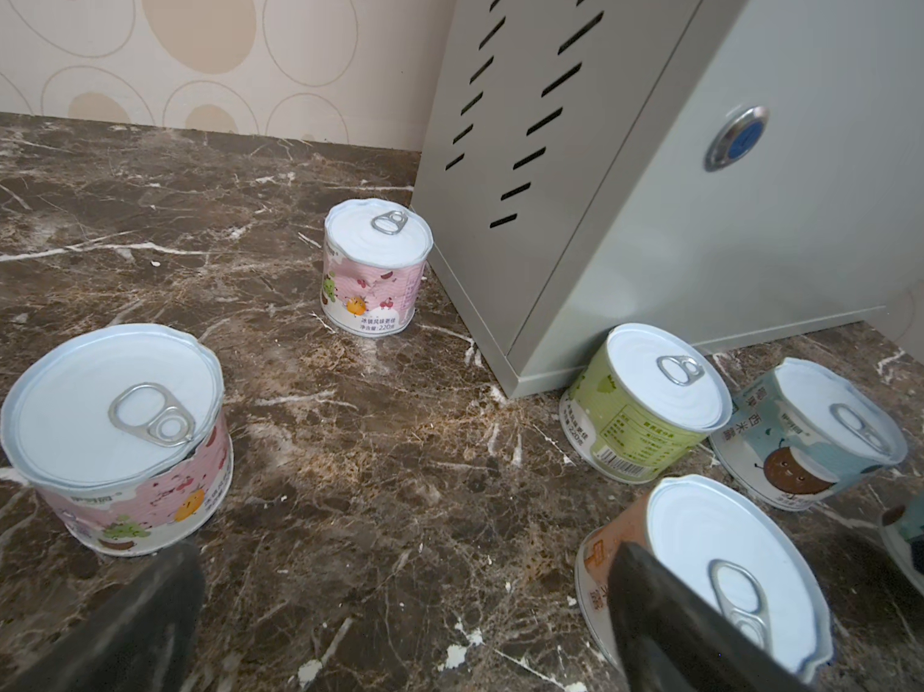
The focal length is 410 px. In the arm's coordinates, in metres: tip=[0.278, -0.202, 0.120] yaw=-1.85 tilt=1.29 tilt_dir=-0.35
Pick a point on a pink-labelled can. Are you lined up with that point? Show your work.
Pink-labelled can: pixel (119, 438)
Going straight down, the gripper lands at: (334, 674)
Offset right in the image ≈ -0.095 m
Offset up in the image ≈ 0.055 m
Image right, in the arm's axes = (cos(yaw), sin(yaw)) = (cos(-1.85), sin(-1.85)) = (-0.276, -0.961)
Image up, in the arm's axes = (-sin(yaw), cos(yaw)) = (0.961, -0.276)
Move = offset right * image right + offset up * image up = -0.095 * (-0.276, -0.961) + 0.055 * (0.961, -0.276) = (0.079, 0.076) m
Target = tip + move = (0.278, -0.202) + (0.079, 0.076) = (0.357, -0.126) m
Distance to move = sqrt(0.079^2 + 0.076^2) = 0.110 m
Lined up (within 0.02 m)? 0.110 >= 0.02, so no
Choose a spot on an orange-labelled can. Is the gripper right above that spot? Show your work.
Orange-labelled can: pixel (710, 578)
Going straight down, the gripper lands at: (334, 674)
Offset right in the image ≈ 0.141 m
Offset up in the image ≈ 0.023 m
Image right, in the arm's axes = (cos(yaw), sin(yaw)) = (cos(-1.85), sin(-1.85)) = (-0.276, -0.961)
Image up, in the arm's axes = (-sin(yaw), cos(yaw)) = (0.961, -0.276)
Move = offset right * image right + offset up * image up = 0.141 * (-0.276, -0.961) + 0.023 * (0.961, -0.276) = (-0.017, -0.142) m
Target = tip + move = (0.278, -0.202) + (-0.017, -0.142) = (0.261, -0.344) m
Distance to move = sqrt((-0.017)^2 + (-0.142)^2) = 0.143 m
Lined up (within 0.02 m)? 0.143 >= 0.02, so no
